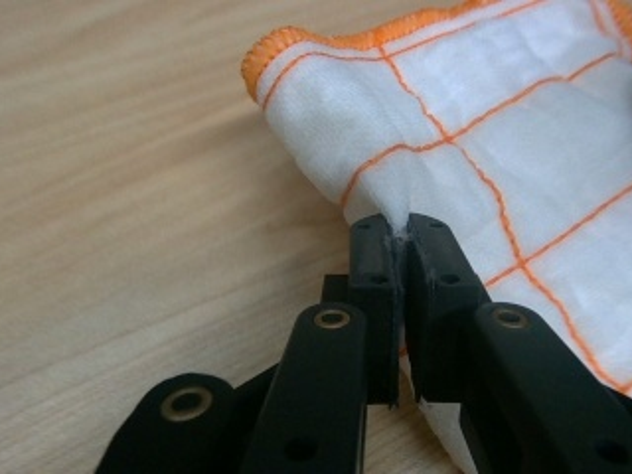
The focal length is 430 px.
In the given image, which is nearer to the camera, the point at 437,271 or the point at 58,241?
the point at 437,271

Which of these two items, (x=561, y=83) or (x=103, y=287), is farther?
(x=561, y=83)

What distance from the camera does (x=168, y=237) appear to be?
0.14 m

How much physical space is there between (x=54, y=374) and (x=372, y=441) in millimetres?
85

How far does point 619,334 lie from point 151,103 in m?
0.17

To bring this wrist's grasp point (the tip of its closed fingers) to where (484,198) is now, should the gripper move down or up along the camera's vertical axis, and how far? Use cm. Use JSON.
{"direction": "up", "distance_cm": 1.8}

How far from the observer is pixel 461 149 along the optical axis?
135 mm

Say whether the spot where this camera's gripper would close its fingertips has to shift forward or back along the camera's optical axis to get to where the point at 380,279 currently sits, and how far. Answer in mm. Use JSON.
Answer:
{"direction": "back", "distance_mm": 31}

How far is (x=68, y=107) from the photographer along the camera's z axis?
0.16 m

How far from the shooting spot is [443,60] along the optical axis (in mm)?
152

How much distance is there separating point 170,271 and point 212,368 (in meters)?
0.03

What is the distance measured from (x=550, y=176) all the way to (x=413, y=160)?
0.05m

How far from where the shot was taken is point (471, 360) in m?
0.07

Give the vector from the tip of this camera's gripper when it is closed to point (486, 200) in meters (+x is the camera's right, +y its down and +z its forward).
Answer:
(0.031, -0.018, 0.015)

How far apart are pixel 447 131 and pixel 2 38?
172mm

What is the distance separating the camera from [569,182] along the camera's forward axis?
132 mm

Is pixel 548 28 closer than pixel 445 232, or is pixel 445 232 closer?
pixel 445 232

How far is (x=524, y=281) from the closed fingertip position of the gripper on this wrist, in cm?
3.9

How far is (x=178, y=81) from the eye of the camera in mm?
168

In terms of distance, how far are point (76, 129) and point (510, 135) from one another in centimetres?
15.0

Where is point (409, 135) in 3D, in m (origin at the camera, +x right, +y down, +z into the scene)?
(0.029, -0.031, 0.130)

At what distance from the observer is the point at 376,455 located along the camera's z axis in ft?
0.36

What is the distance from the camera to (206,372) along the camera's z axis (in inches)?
4.67

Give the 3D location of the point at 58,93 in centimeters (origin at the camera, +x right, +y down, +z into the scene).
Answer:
(-9.3, -5.2, 16.3)

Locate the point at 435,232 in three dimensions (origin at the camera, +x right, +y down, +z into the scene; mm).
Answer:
(26, -1, 91)

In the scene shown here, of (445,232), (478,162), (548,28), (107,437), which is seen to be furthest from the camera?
(548,28)

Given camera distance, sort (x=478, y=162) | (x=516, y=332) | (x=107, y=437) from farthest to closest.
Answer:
(x=478, y=162) > (x=107, y=437) > (x=516, y=332)
